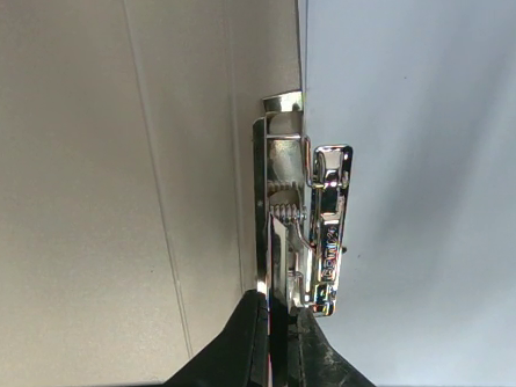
sideways offset of the metal clip located at (318, 227) from fingertips:
Right: 1.1 cm
fingertip advance needed to reach the metal clip located at (318, 227):
1.9 cm
